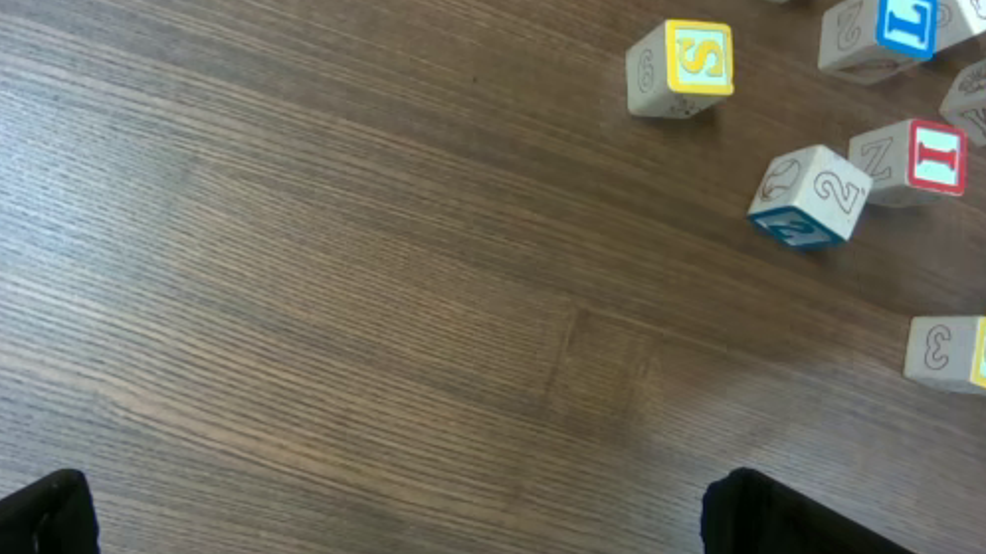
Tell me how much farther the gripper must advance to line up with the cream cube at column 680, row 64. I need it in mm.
194 mm
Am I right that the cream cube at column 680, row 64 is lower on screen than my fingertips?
no
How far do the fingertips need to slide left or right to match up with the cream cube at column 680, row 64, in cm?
10.6 cm right
